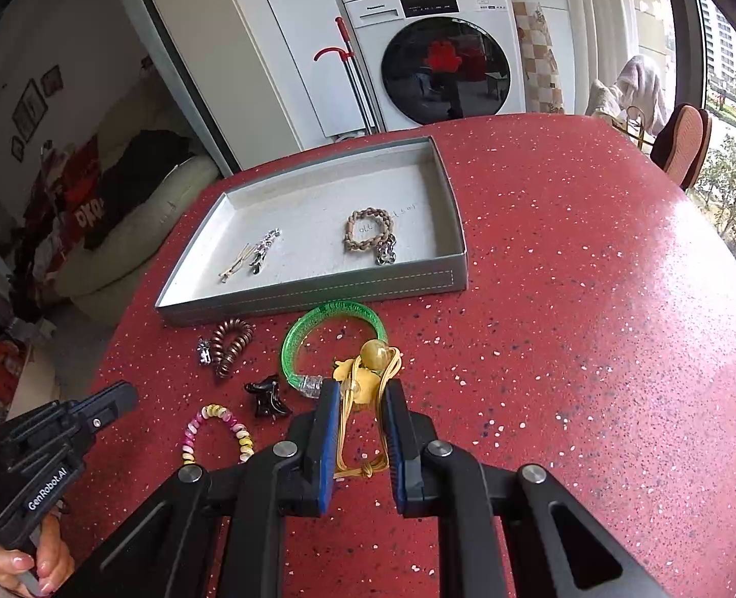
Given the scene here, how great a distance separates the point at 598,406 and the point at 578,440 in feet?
0.085

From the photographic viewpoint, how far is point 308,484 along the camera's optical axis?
0.209 feet

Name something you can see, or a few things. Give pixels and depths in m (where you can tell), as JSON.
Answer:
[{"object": "braided brown bracelet", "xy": [368, 231]}, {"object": "yellow cord bracelet", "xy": [368, 371]}, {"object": "pink-yellow bead bracelet", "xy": [218, 435]}, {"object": "green bangle", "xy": [337, 330]}, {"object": "brown coil hair tie", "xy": [231, 346]}, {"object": "grey tray", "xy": [317, 297], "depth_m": 0.235}]

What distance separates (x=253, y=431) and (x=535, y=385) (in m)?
0.188

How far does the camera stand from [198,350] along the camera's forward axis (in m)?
0.239

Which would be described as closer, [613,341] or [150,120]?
[613,341]

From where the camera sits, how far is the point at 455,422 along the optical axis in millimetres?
165

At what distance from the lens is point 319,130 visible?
1.175 meters

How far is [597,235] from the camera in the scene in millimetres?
218

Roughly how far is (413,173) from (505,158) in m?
0.116

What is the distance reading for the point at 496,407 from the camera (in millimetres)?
164

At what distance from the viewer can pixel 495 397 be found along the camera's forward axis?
16.8 centimetres

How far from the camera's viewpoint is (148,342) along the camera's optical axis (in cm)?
29.4

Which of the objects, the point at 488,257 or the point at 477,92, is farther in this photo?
the point at 477,92

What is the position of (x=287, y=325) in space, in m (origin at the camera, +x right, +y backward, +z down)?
(-0.065, -0.248, 0.021)

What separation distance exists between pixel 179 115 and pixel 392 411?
157.9 centimetres

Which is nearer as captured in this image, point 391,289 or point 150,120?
point 391,289

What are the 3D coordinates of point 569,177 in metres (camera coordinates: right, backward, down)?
(0.222, -0.275, -0.136)
